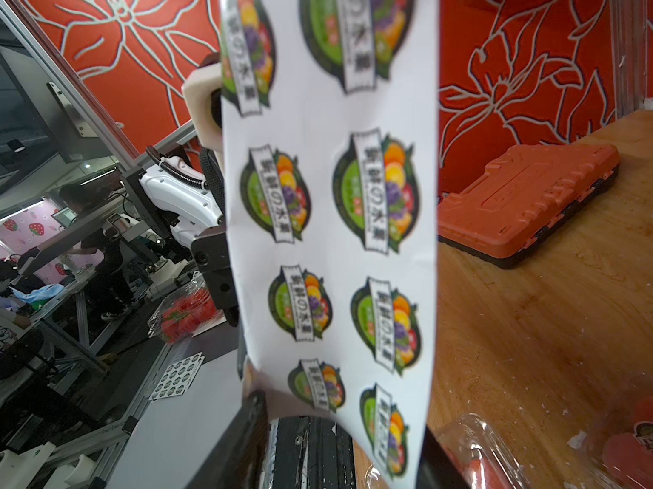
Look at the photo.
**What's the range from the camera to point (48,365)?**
It's 2003mm away.

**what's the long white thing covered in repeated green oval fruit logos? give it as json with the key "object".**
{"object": "sheet of stickers"}

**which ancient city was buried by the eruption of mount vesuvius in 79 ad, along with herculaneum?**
pompeii

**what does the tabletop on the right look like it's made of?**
wood, or a wood-look surface

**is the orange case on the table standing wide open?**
no, the orange case is closed.

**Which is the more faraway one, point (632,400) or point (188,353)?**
Point (188,353) is deeper.

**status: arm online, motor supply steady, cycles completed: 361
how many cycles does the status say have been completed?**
the status says 361 cycles have been completed.

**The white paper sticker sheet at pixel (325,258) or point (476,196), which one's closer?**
Going with the white paper sticker sheet at pixel (325,258).

